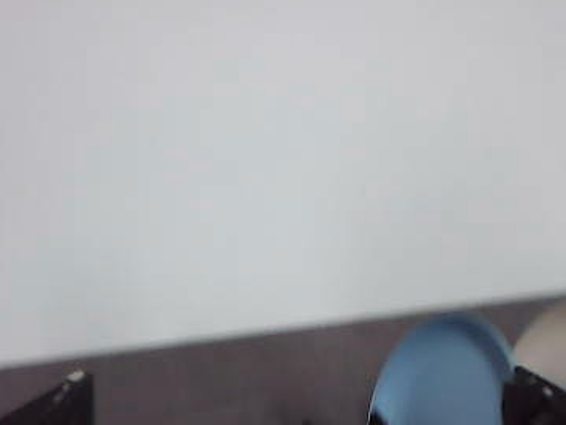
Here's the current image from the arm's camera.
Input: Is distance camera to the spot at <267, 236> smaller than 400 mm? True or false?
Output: False
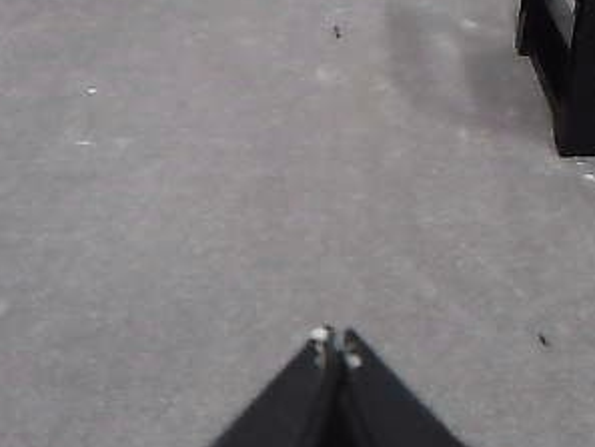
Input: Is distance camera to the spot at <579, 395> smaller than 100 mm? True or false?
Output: False
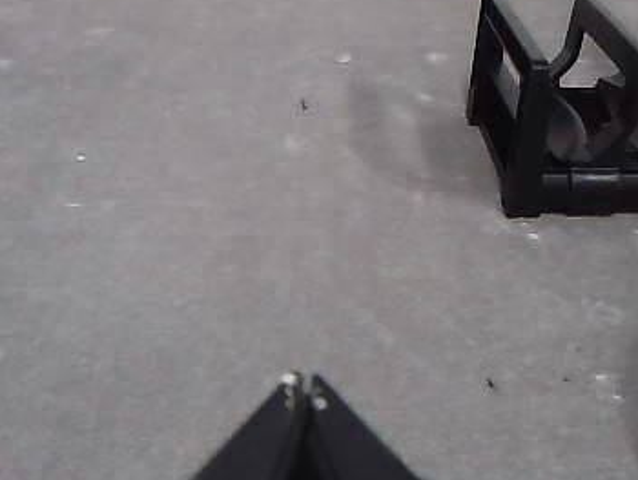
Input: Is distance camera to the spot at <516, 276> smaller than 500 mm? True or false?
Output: True
